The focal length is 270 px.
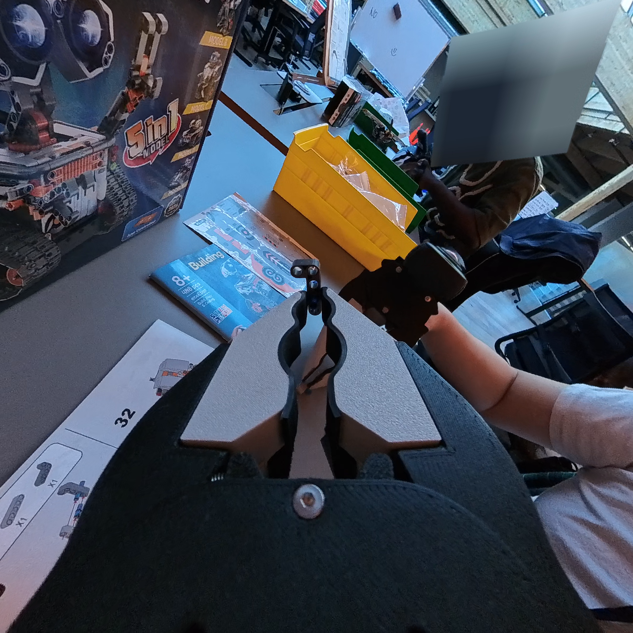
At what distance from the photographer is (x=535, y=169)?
88.7 centimetres

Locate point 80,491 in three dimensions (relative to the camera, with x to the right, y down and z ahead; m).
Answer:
(-0.137, 0.101, 0.154)

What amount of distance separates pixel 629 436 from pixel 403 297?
1.066 feet

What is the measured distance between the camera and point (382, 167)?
0.834m

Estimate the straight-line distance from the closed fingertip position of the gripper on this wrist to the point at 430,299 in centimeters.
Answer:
15.6

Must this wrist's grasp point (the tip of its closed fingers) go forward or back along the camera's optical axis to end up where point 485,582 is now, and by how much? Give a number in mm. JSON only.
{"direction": "back", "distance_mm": 112}

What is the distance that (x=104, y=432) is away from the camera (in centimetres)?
17.6

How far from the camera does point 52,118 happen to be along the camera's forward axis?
0.418ft

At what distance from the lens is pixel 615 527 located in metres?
0.283

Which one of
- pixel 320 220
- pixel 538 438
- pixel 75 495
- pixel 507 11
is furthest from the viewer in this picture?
pixel 507 11

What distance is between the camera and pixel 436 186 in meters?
0.956

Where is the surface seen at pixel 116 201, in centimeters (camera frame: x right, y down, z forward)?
(-15.5, -8.9, 20.6)

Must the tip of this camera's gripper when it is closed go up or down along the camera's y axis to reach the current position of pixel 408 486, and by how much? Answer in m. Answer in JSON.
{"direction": "down", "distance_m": 0.048}

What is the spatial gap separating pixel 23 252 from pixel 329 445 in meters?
0.278

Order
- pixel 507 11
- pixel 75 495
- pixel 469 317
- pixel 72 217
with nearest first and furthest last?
pixel 75 495 → pixel 72 217 → pixel 469 317 → pixel 507 11

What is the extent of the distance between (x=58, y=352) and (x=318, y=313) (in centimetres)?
18.8

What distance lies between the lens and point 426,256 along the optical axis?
0.603ft

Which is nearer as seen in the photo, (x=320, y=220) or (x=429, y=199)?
(x=320, y=220)

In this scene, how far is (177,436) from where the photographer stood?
6.6cm

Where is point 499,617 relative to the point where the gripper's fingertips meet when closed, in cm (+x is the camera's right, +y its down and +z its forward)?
(2.7, 5.7, -11.5)

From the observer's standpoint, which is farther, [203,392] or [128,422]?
[128,422]

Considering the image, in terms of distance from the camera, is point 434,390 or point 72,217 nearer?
point 434,390

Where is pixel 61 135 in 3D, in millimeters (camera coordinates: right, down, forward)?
(-131, -93, 136)

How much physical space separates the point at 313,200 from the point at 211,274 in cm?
26.8

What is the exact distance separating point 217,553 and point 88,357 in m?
0.213

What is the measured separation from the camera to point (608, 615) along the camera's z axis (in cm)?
25.4
